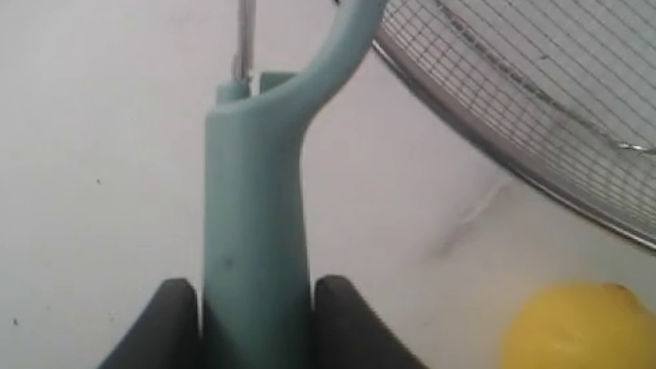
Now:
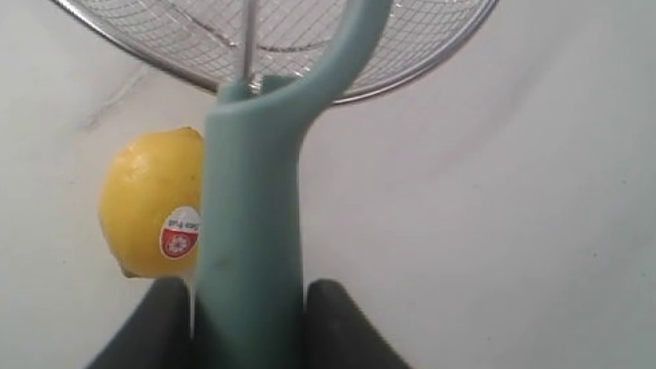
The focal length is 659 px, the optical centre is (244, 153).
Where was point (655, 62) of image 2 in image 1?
out of view
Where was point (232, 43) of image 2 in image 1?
[623, 145]
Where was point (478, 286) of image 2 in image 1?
out of view
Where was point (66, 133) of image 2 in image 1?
[415, 260]
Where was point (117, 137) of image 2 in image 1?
[478, 266]
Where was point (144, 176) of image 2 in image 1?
[592, 367]
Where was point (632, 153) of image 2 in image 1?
out of view
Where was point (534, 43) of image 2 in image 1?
out of view
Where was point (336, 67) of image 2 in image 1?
moved
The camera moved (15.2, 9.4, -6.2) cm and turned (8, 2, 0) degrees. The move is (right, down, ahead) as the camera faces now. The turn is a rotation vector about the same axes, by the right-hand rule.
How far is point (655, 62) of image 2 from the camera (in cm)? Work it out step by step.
In image 1: out of view, so can't triangulate
Depth ≈ 33.9 cm
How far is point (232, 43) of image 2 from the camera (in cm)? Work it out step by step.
In image 1: (623, 145)
Lens distortion: small
Without the rotation = (623, 145) rotated by (-8, -2, 0) degrees = (596, 237)
Shift in x = 596 − 232 = 364 px
Pixels from centre = 596 − 244 = 352 px
Depth = (focal length × move right − pixels from centre × move ahead) / shift = (659 × 15.2 − 352 × (-6.2)) / 364 = (10016.8 − (-2182.4)) / 364 = 12199.2 / 364 = 33.5 cm
